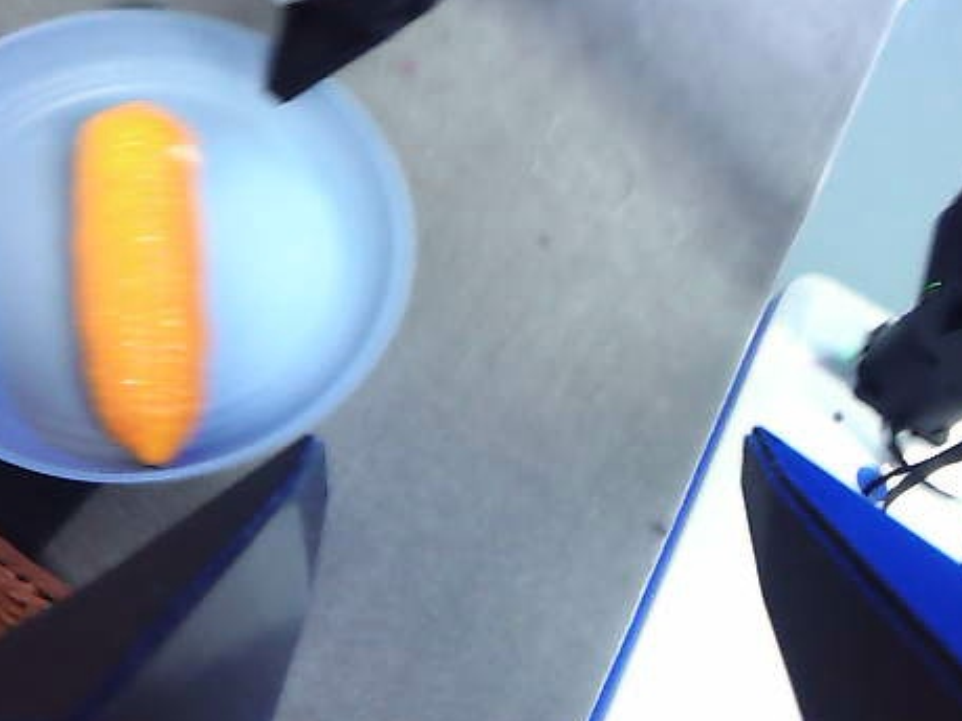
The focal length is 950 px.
1. Which way should the end effector shift to line up with the corn, left or right? Reply in plain English.
Left, no doubt.
2. How far must the end effector move forward until its tips are level with the corn? Reply in plain English.
Looks like 0.26 metres.
